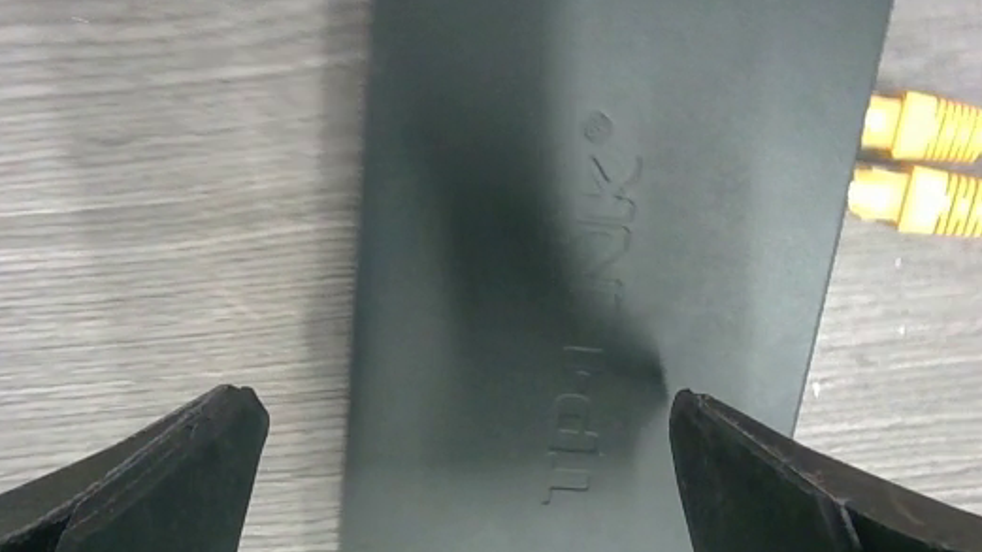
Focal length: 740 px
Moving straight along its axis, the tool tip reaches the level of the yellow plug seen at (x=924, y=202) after 4 cm.
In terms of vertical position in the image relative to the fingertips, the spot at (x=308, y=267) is further up.
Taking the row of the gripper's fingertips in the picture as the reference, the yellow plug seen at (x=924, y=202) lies above it.
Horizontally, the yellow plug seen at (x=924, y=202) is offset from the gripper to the right.
